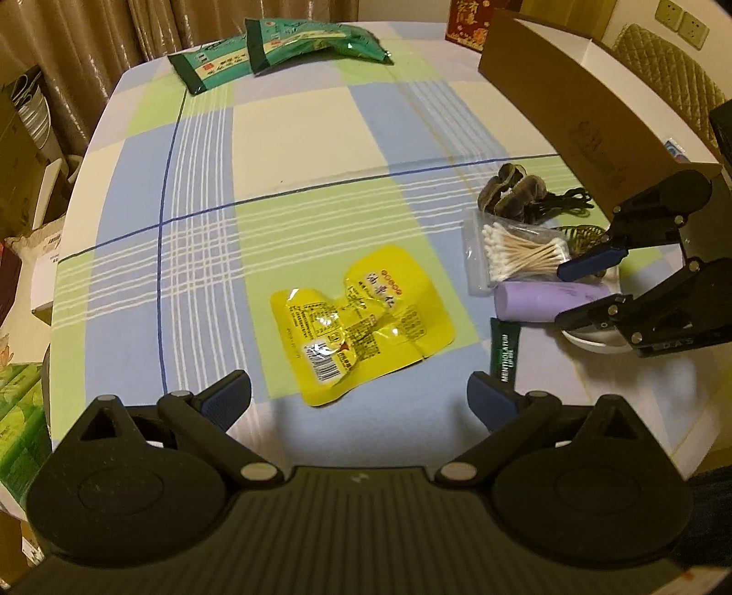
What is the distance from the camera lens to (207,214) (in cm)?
27.2

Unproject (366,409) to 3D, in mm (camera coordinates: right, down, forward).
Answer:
(4, 74, 204)

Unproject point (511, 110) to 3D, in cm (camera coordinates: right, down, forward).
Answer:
(20.6, -24.7, 38.7)

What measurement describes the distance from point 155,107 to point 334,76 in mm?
251

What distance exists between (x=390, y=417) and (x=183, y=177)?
11.29 inches

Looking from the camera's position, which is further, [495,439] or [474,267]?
[474,267]

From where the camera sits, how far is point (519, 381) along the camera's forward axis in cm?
21.5

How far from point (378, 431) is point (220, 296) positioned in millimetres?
146

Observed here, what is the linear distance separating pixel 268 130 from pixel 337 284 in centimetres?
20.3

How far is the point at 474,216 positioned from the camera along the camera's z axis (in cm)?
25.8

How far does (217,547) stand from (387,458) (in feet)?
0.554

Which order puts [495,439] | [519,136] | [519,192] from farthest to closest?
[519,136], [519,192], [495,439]

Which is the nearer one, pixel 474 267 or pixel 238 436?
pixel 238 436

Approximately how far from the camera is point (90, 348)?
8.14 inches

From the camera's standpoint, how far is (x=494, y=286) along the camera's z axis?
241mm

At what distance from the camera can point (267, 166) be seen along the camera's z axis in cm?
30.2

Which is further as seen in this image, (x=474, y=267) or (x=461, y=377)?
(x=474, y=267)

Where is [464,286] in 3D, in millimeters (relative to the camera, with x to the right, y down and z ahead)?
(79, -4, 251)

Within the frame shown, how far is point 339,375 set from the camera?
0.201 meters

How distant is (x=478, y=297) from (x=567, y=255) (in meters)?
0.084

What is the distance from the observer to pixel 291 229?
0.269m

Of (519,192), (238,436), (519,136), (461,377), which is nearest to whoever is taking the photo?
(238,436)

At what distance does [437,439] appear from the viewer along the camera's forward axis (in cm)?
19.6
